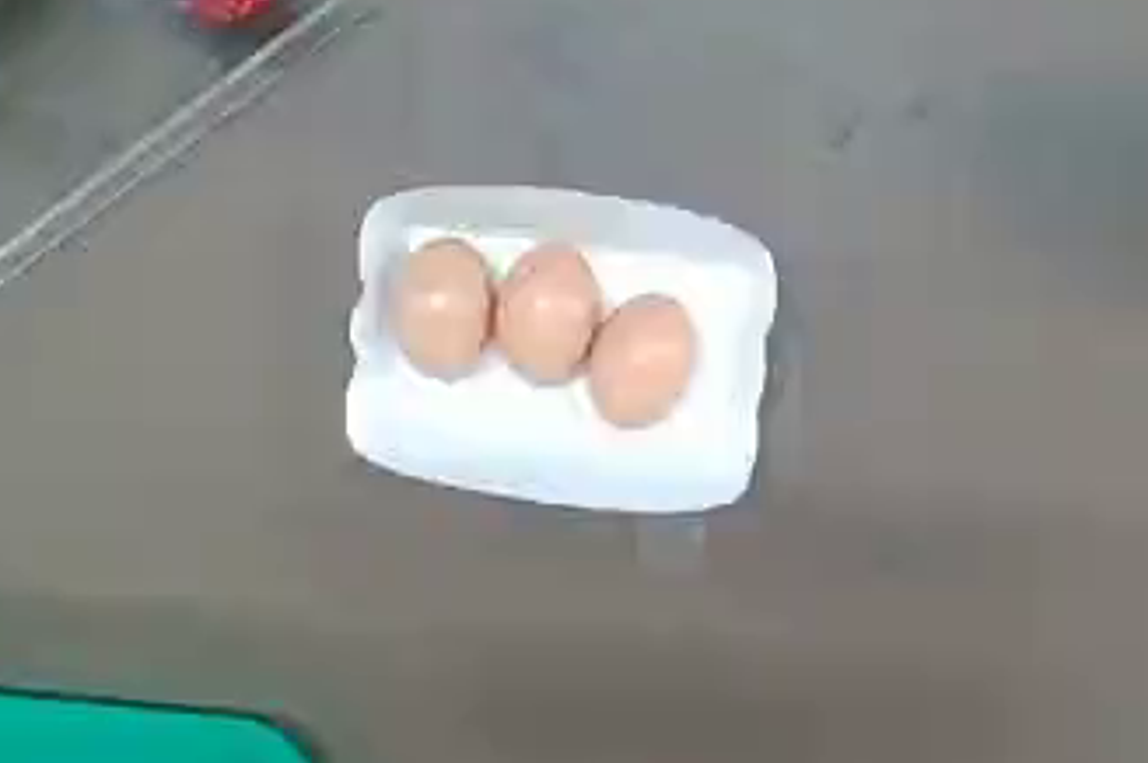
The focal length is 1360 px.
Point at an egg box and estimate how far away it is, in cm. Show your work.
Pixel: (488, 432)
Endpoints: (352, 321), (765, 373)
Apparent span = sqrt((765 - 352)**2 + (373 - 321)**2) = 416 px
Actual span ~ 17.4 cm
Depth = focal length * actual span / apparent span = 1360 * 17.4 / 416 = 56.9 cm
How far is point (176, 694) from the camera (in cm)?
61.4
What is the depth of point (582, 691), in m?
0.61
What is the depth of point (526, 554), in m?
0.60
